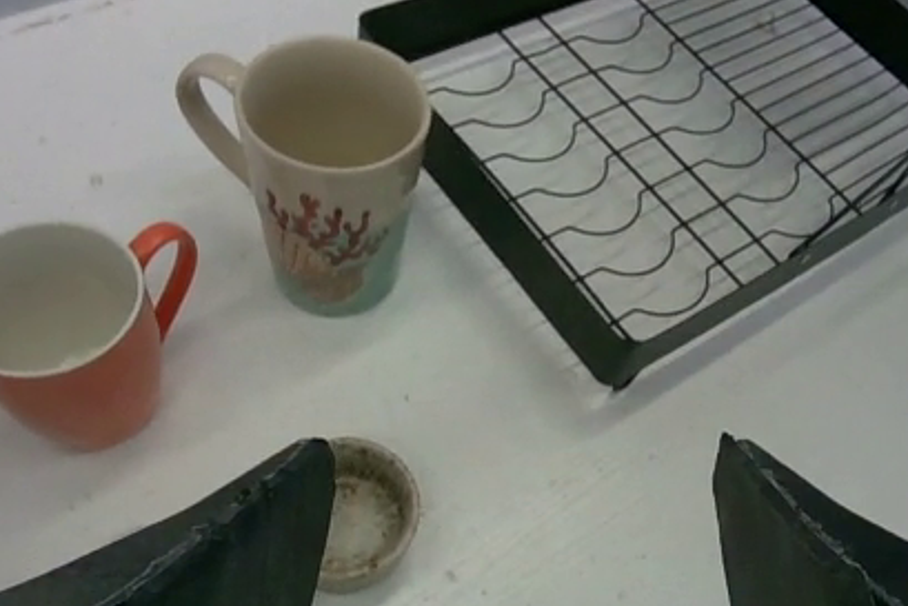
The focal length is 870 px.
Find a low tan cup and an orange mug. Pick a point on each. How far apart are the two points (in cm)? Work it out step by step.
Low tan cup: pixel (369, 509), depth: about 45.1 cm
Orange mug: pixel (52, 329), depth: about 41.5 cm
Offset in the image plane: about 17.3 cm
Depth offset = 45.1 - 41.5 = 3.6 cm
Total distance = sqrt(offset in the image plane^2 + depth offset^2) = sqrt(17.3^2 + 3.6^2) = 17.7 cm
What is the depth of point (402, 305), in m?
0.53
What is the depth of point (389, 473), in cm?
44.2
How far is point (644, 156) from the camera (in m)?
0.60
